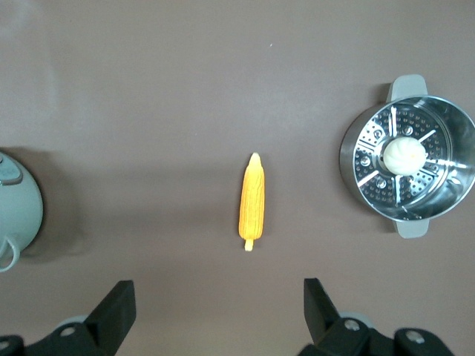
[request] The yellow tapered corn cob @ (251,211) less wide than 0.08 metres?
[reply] yep
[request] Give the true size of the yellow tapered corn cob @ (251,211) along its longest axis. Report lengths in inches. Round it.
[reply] roughly 8 inches
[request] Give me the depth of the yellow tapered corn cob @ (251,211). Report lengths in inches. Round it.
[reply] roughly 23 inches
